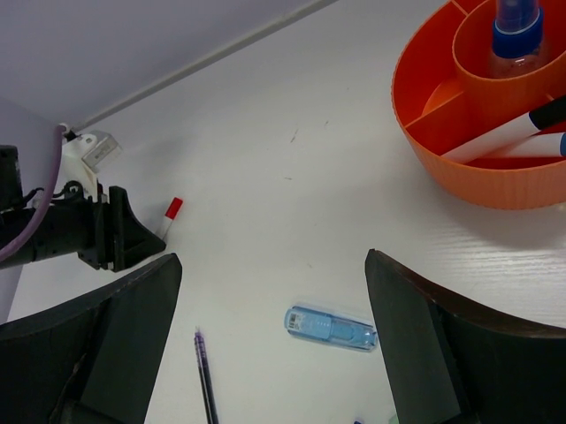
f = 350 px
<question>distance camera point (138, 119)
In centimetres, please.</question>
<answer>63.9</answer>
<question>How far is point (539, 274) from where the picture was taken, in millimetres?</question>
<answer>245</answer>
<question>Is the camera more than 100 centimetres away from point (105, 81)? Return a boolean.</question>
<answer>False</answer>
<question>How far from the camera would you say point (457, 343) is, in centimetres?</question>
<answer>7.0</answer>
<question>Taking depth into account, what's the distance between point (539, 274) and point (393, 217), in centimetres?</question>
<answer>11.6</answer>
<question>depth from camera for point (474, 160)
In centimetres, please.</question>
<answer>24.0</answer>
